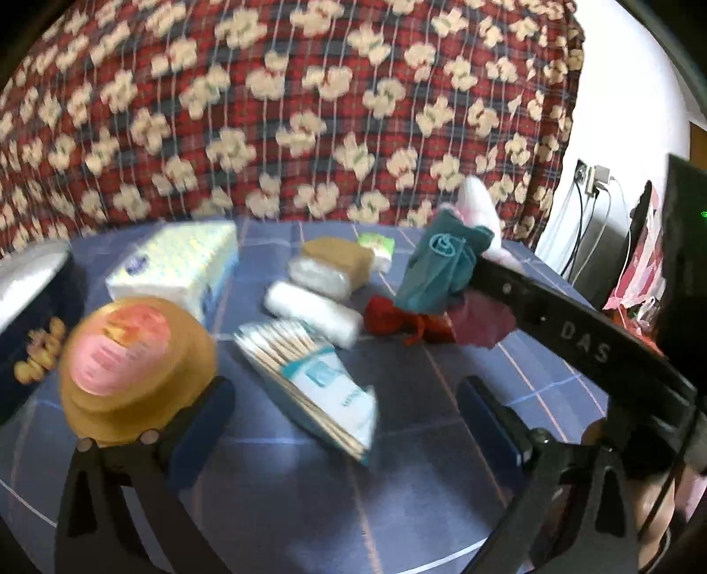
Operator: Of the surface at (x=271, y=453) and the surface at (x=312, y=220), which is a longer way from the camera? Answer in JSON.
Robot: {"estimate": "surface at (x=312, y=220)"}
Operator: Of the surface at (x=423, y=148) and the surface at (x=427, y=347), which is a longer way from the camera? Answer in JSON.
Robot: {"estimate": "surface at (x=423, y=148)"}
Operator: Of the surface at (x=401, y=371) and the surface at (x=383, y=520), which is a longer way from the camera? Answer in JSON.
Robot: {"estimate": "surface at (x=401, y=371)"}
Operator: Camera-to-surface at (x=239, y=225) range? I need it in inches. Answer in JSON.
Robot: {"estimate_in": 15.4}
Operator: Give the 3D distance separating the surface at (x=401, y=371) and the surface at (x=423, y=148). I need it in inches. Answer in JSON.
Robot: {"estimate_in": 16.0}
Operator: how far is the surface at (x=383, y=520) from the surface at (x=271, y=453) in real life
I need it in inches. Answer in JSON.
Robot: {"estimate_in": 3.0}
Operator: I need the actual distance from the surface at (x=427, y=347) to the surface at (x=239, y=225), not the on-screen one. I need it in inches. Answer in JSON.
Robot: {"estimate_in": 13.0}
